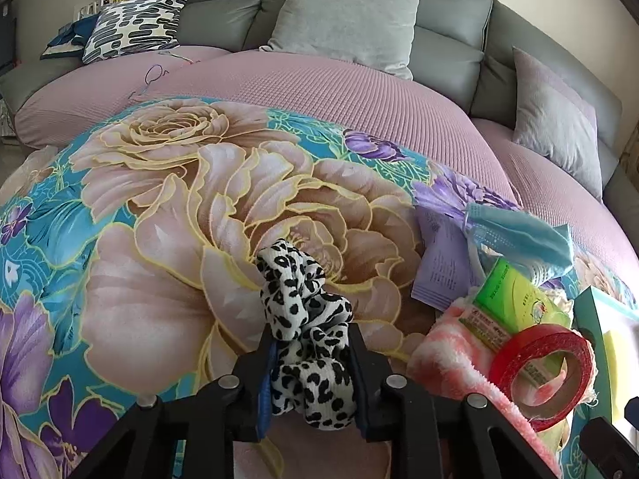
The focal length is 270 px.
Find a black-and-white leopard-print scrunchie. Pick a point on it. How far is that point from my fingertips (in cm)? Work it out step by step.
Where the fingertips would meet: at (308, 333), depth ~ 13.1 cm
Black-and-white leopard-print scrunchie: at (306, 312), depth ~ 10.4 cm
Forward = object depth - fingertip depth = 10.4 - 13.1 = -2.7 cm
Right of the fingertips ~ -0.1 cm
Down from the fingertips ~ -1.5 cm
Distance = sqrt(forward**2 + right**2 + down**2) = sqrt((-2.7)**2 + (-0.1)**2 + (-1.5)**2) = 3.1 cm
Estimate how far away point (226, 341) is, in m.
0.132
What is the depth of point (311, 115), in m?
0.312
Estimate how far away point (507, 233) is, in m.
0.142
